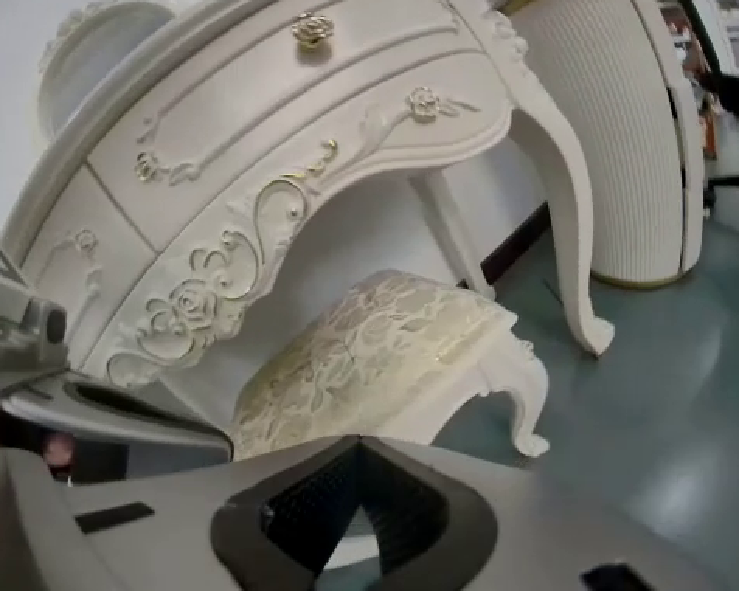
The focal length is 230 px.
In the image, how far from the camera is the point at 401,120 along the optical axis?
0.174 meters

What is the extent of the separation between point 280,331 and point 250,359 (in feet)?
0.389

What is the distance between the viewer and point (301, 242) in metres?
0.572

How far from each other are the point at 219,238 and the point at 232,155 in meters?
0.066

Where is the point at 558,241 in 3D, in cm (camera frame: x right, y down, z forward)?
(32.5, -10.1, 34.7)

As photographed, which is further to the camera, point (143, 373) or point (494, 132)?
point (494, 132)

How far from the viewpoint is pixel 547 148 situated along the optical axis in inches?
10.02

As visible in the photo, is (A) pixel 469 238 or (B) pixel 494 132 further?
(A) pixel 469 238

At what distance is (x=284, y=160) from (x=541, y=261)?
0.929m

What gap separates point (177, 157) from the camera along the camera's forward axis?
141 millimetres

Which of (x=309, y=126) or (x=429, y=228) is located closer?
(x=309, y=126)

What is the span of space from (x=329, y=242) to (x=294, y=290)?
156mm

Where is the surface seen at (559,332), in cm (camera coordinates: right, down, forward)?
(52.6, 8.9, 54.5)

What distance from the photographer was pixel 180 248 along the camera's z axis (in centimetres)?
15.7

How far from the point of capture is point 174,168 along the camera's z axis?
5.63 inches

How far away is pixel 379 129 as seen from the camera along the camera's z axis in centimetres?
17.3

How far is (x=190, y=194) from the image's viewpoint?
15.3cm

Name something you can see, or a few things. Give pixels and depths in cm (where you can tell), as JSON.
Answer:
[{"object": "white ribbed cabinet", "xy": [623, 131]}, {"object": "table leg", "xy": [564, 224], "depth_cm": 31.3}, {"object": "stool", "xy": [379, 351], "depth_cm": 21.0}]
